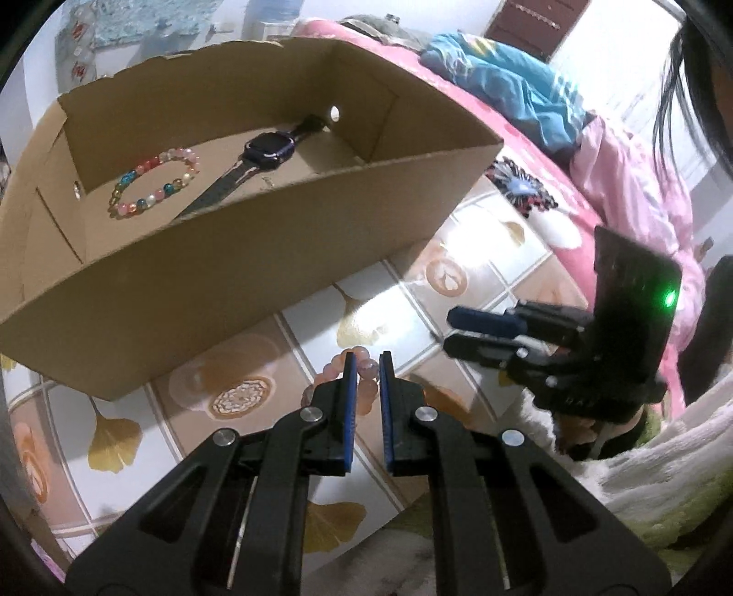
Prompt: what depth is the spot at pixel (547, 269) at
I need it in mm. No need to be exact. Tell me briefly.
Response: 267 millimeters.

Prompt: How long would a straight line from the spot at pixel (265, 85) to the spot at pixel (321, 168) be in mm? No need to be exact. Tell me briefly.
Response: Best guess: 116 millimeters.

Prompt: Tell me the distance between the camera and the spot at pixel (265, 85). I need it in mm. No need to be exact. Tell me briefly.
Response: Estimated at 218 millimeters.

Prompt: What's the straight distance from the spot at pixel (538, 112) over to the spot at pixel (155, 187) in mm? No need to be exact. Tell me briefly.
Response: Straight line: 771 millimeters.

